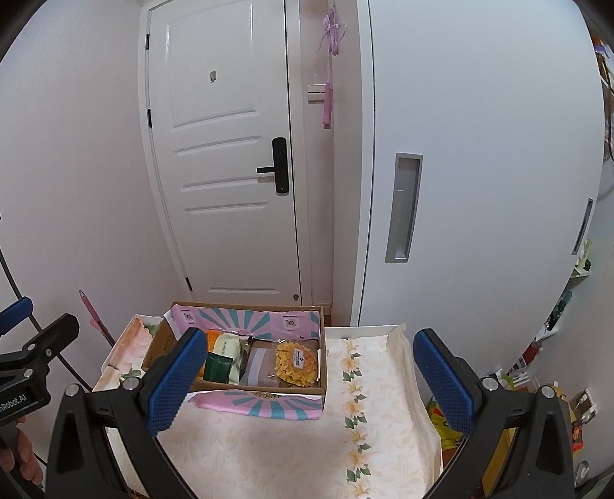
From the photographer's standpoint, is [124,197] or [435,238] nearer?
[435,238]

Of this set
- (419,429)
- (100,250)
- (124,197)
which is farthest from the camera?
(124,197)

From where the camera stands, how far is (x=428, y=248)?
16.38 inches

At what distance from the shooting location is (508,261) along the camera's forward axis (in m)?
0.426

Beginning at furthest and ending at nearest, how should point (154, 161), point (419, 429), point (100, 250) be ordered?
point (154, 161) → point (100, 250) → point (419, 429)

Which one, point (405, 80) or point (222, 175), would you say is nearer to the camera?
point (405, 80)

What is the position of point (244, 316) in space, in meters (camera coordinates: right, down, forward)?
(-0.121, 0.127, 0.450)

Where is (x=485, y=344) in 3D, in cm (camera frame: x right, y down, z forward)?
(56.9, 29.3, 58.0)

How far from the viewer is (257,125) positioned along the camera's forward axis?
101.8 centimetres

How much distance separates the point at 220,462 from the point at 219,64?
1382 mm

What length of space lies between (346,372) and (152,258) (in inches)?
48.93

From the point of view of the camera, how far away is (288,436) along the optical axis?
31.0cm

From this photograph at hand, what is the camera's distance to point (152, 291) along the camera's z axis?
3.856 ft

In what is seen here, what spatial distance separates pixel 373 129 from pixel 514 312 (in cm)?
65.8

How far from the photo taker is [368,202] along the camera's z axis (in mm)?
379

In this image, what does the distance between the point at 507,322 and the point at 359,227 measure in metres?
0.601

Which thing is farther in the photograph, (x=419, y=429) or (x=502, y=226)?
(x=502, y=226)

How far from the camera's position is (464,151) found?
323mm

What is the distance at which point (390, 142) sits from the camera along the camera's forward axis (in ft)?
1.082

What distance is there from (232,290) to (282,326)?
3.740ft

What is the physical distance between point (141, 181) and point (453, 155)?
4.464 feet

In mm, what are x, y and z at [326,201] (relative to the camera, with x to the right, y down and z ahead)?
(97, -237, 1196)

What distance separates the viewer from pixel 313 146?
1.060 meters
